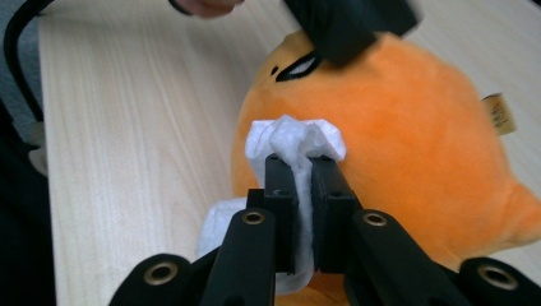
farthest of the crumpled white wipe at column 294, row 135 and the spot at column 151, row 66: The spot at column 151, row 66
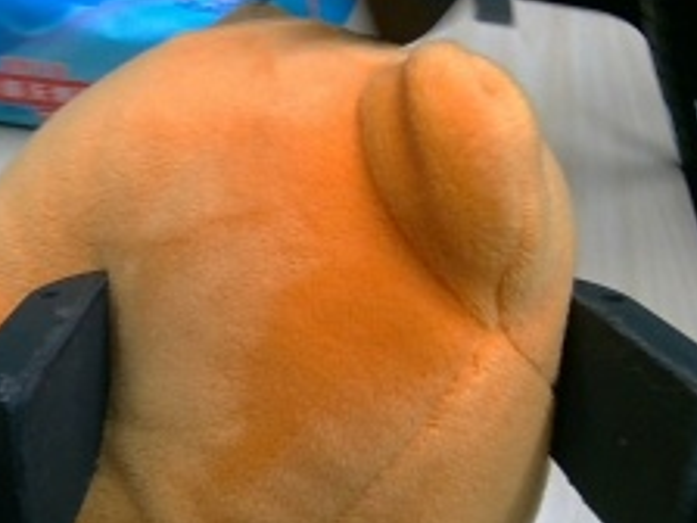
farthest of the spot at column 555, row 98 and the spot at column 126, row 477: The spot at column 555, row 98
